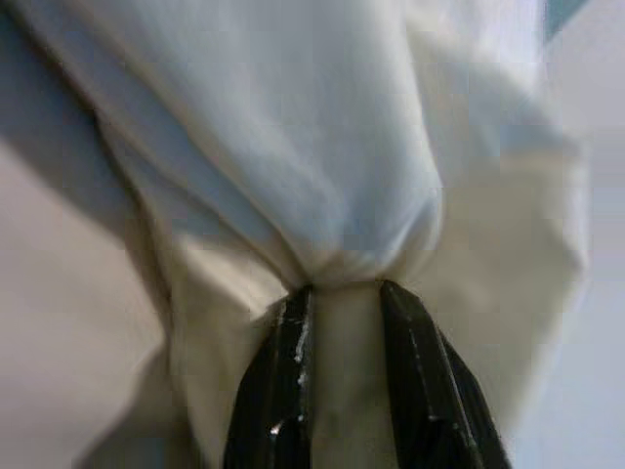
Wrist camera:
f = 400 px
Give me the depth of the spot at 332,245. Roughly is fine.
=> 10 centimetres
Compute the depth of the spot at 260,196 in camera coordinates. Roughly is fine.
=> 8 centimetres
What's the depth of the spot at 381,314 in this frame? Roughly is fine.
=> 10 centimetres
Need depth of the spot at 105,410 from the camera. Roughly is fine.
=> 8 centimetres
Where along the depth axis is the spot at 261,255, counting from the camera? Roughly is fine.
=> 10 centimetres
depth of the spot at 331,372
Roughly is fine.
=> 10 centimetres
